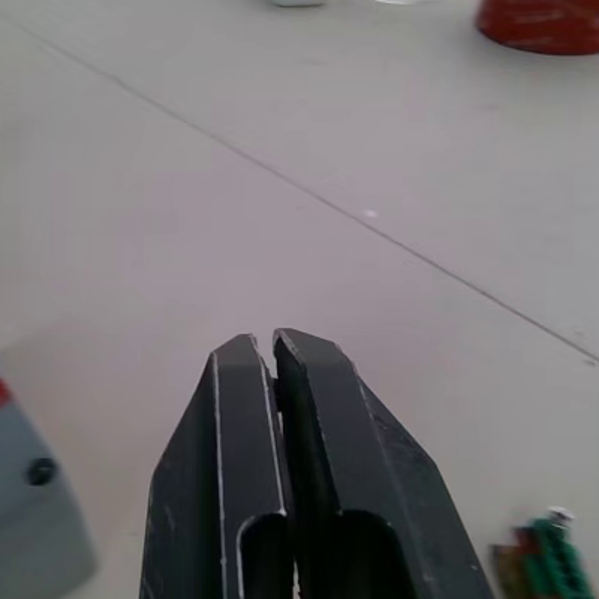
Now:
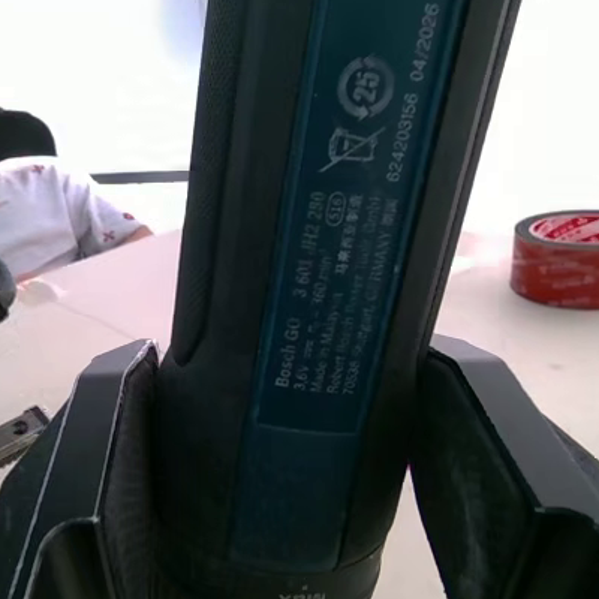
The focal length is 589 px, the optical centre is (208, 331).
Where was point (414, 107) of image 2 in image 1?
moved
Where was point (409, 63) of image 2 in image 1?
moved
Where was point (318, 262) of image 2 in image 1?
moved
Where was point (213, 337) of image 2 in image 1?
moved
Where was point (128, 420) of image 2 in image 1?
on the gripper
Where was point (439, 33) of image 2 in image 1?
moved
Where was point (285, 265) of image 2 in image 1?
moved
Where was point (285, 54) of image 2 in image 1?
moved
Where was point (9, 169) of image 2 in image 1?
out of view
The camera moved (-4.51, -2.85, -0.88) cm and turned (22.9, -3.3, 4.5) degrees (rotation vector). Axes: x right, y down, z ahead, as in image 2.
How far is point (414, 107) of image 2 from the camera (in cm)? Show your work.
In image 1: it moved, so can't triangulate
Estimated depth ≈ 6.2 cm
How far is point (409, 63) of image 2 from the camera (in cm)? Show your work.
In image 1: it moved, so can't triangulate
Estimated depth ≈ 6.1 cm
